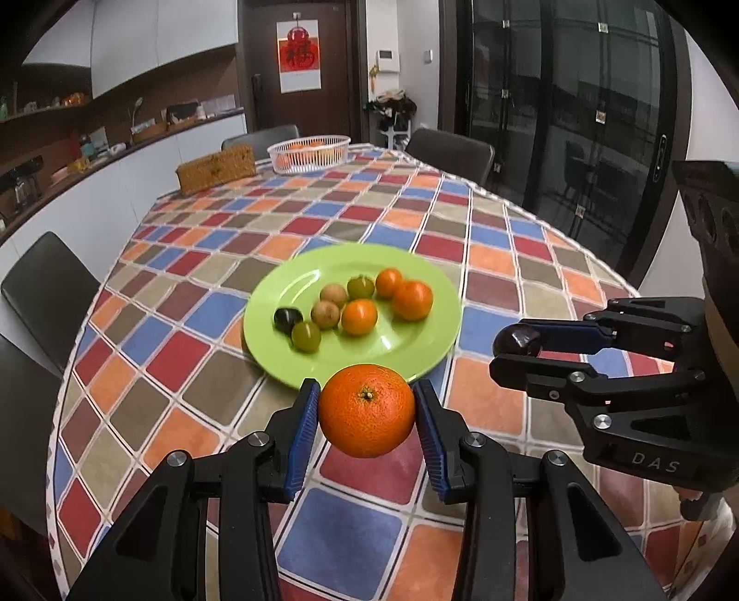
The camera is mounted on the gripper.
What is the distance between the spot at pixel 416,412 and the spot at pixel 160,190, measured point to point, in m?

2.024 m

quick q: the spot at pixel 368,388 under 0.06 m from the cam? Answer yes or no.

no

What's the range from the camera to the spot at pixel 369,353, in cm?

25.4 cm

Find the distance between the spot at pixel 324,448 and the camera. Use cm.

19.4 cm

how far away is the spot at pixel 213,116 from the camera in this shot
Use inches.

52.6 in

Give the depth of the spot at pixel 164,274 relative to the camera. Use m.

0.380 m

